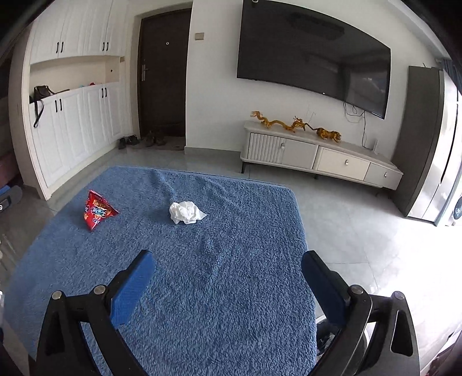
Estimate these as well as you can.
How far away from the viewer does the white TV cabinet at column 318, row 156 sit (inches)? 52.4 inches
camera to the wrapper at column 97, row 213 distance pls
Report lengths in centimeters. 30.0 centimeters
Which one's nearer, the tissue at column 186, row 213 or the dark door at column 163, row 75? the tissue
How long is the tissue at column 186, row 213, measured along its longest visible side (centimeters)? 7.1 centimeters
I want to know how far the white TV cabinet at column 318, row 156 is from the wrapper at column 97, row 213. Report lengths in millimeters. 1513 millimeters
